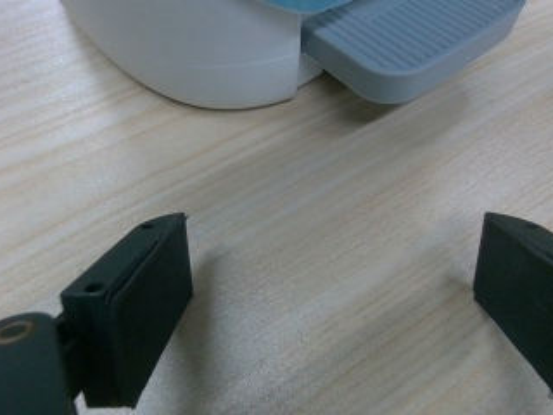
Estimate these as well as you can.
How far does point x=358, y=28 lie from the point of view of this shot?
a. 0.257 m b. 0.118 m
b
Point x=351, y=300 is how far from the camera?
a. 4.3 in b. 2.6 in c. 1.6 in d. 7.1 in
a
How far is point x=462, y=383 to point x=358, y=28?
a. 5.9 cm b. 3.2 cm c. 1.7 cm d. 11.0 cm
d
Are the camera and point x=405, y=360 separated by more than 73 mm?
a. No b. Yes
b
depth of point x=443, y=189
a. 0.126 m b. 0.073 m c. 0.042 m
a
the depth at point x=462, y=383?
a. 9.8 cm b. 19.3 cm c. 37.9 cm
a
